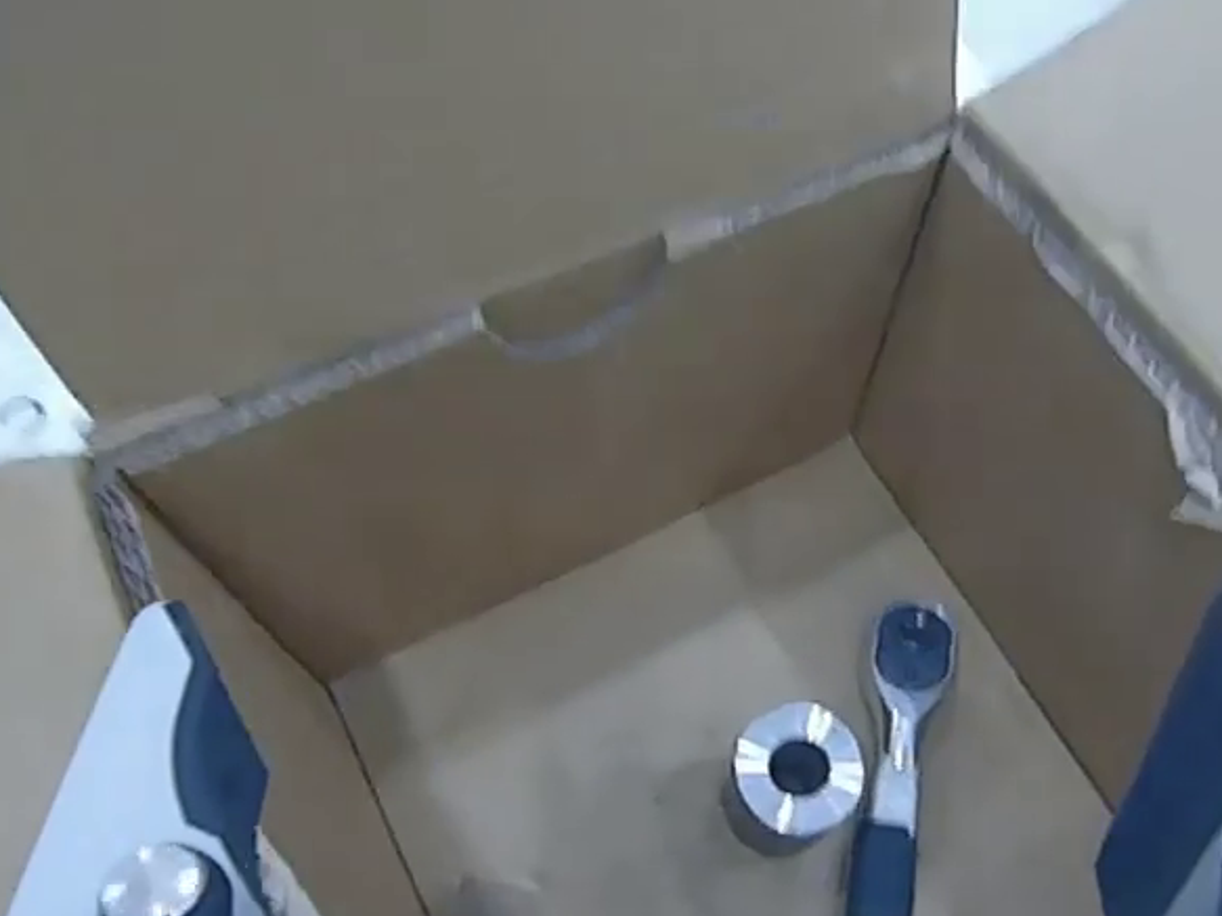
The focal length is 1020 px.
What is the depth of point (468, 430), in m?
0.26
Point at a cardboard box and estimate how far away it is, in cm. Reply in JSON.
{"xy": [422, 49], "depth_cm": 18.9}
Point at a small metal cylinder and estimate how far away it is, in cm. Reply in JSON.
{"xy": [795, 772], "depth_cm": 30.5}
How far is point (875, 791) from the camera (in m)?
0.33
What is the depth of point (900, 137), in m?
0.26
